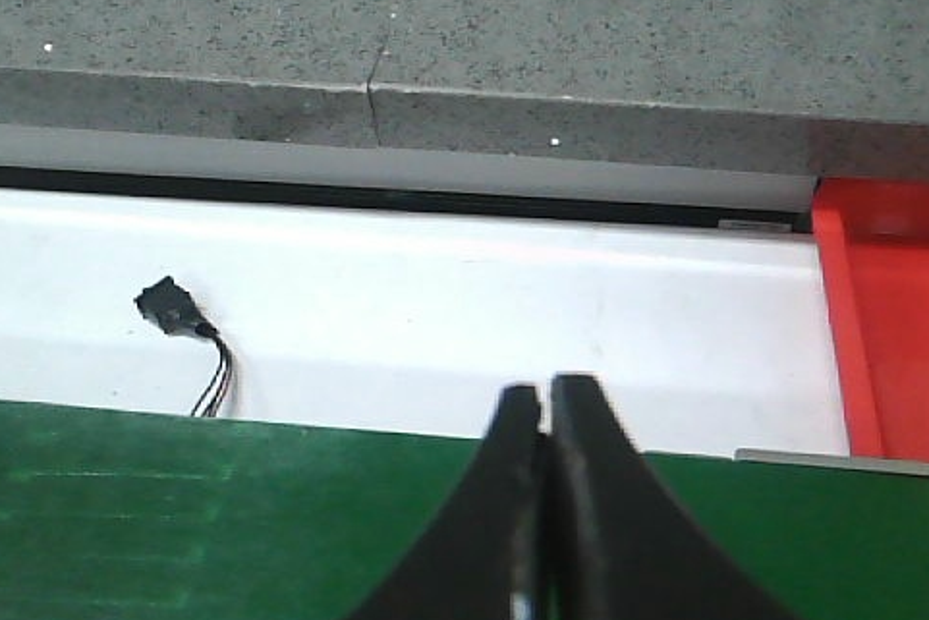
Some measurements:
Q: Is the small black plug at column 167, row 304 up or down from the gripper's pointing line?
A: Go down.
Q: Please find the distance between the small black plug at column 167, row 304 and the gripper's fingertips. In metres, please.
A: That's about 0.404 metres.
